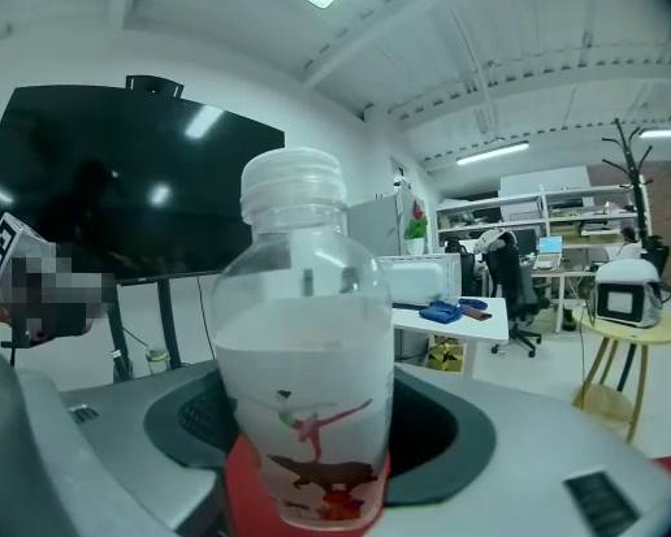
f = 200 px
Operator: What's the distance to the spot at (185, 125) from the camera position? In cm, please. No need to be exact.
Robot: 51 centimeters
Operator: depth check: the spot at (494, 224) beyond the spot at (269, 134)?
Robot: yes
Operator: From this vantage point, how far off is the spot at (221, 229)? In cm, please. No need to be exact.
Robot: 67 centimeters
